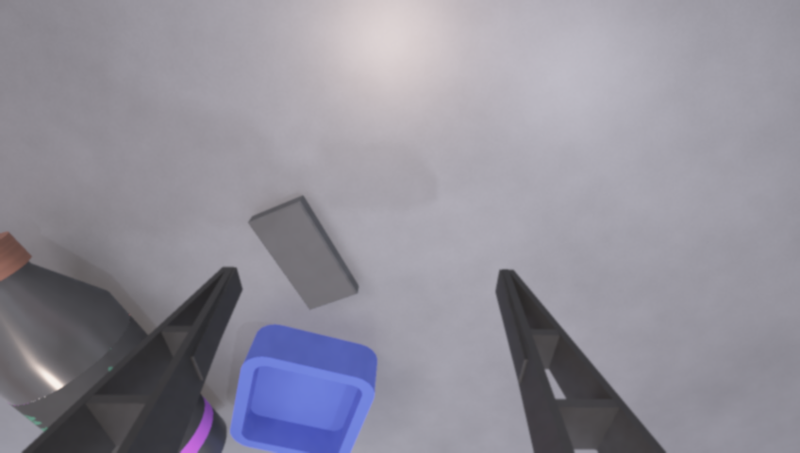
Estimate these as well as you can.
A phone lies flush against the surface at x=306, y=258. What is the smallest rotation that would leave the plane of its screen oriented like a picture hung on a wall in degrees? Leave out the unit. 90
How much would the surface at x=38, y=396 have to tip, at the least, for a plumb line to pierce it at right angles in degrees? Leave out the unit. 14
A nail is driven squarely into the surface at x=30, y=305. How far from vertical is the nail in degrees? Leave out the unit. 65
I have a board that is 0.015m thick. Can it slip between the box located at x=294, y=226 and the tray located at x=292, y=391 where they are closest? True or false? true
